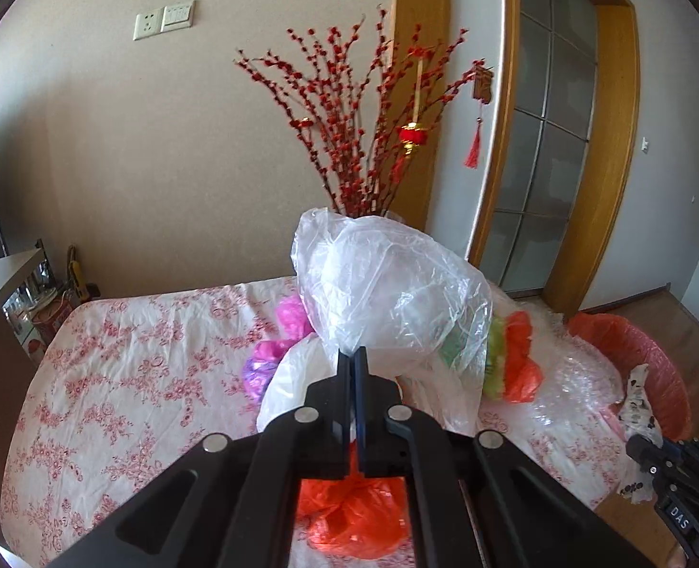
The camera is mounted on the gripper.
Camera distance of the point at 588,205, in mm?

1216 millimeters

How much further from the lens than the point at 397,484 is the point at 602,268, in mm?

1130 millimeters

How far is the point at 518,441 to the point at 588,205, in mm?

1671 millimeters

does the point at 518,441 sit closer to the lens than the point at 437,258 does
(Y/N)

N

Which lies at the greater depth: the point at 228,184 or the point at 511,232?

the point at 511,232

